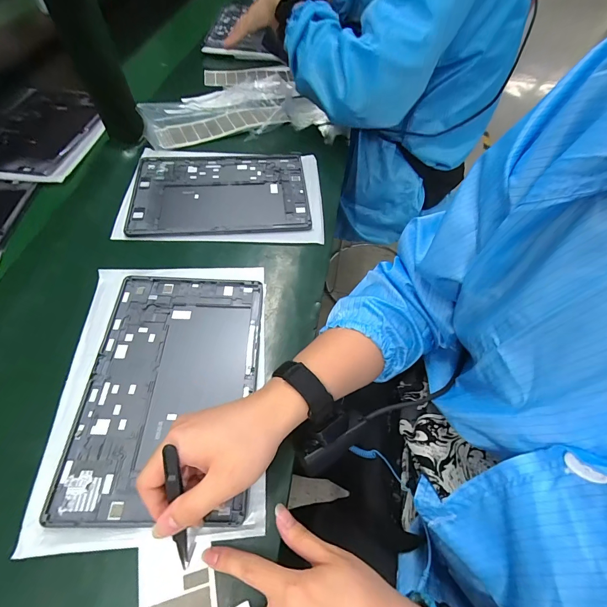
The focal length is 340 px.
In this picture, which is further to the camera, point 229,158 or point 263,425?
point 229,158

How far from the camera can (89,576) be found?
0.262 metres

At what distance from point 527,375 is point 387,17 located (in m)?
0.540

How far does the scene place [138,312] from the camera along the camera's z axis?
0.393 meters

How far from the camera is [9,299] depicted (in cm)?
40.5

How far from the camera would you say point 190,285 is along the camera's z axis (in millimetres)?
419

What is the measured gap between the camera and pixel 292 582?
0.241 meters

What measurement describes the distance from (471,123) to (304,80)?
0.368 metres

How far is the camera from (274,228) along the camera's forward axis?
18.88 inches

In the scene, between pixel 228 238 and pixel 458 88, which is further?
pixel 458 88

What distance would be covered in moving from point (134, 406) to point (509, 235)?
0.357 m

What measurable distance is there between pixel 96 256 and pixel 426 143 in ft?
2.143

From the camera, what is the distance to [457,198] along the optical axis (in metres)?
0.301

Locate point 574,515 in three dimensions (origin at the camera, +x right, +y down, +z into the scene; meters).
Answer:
(0.148, 0.116, 0.184)

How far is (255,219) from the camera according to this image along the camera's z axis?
0.485m

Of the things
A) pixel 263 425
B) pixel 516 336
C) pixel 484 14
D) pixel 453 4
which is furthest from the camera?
pixel 484 14

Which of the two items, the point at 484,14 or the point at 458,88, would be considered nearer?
the point at 484,14

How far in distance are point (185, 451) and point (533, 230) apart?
0.277 metres

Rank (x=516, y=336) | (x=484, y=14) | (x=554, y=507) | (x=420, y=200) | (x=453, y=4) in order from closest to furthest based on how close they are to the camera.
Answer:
(x=554, y=507) → (x=516, y=336) → (x=453, y=4) → (x=484, y=14) → (x=420, y=200)

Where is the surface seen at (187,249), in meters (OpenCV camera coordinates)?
(-0.156, -0.073, 0.452)

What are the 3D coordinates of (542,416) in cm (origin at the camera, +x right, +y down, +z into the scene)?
(14.2, 6.7, 20.0)

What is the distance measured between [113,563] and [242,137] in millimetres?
603

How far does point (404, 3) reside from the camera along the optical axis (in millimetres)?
497
